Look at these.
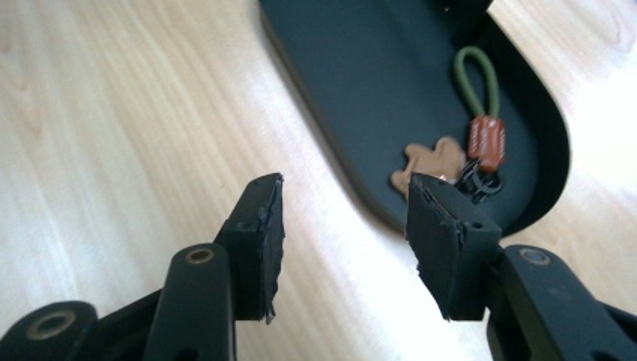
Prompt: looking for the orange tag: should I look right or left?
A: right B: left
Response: A: right

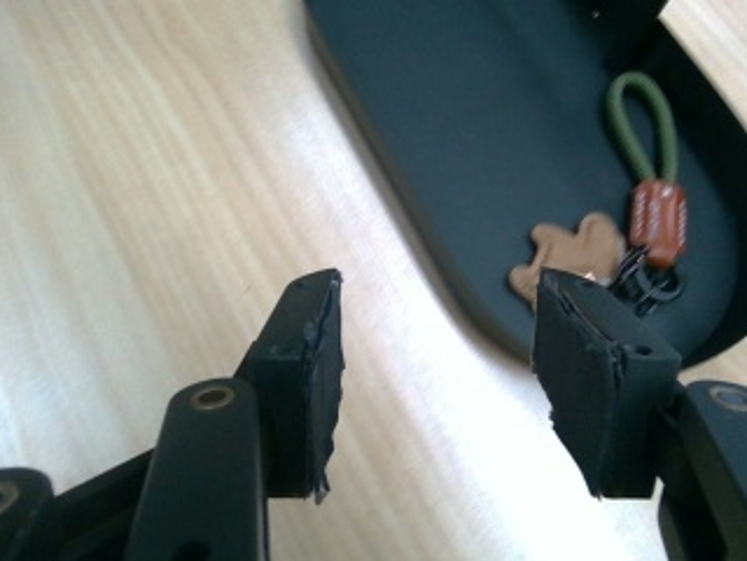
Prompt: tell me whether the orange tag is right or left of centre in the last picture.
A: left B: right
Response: B: right

